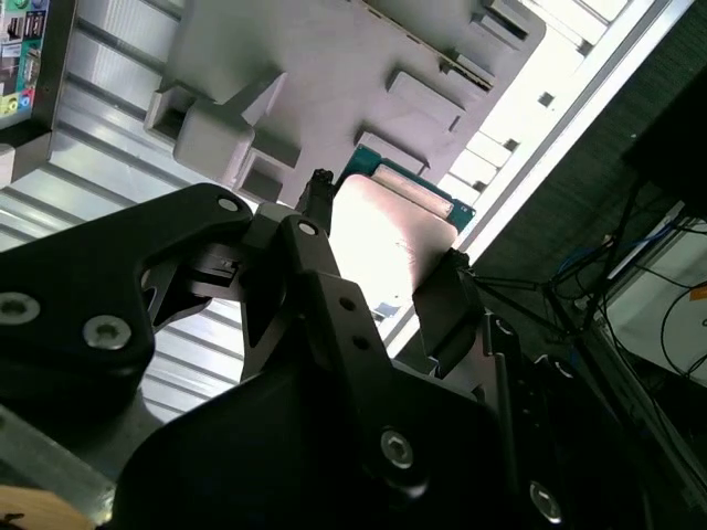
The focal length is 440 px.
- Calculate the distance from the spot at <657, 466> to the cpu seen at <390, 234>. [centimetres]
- 121.1 cm
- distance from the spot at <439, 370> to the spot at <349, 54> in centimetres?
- 24.7 cm
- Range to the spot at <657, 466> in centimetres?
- 100.6 cm
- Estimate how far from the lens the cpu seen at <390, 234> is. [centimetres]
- 14.3 cm
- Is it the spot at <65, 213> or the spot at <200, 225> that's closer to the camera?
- The spot at <200, 225>
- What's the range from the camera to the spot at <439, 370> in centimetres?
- 12.7 cm
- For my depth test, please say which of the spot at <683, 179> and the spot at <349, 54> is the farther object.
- The spot at <683, 179>
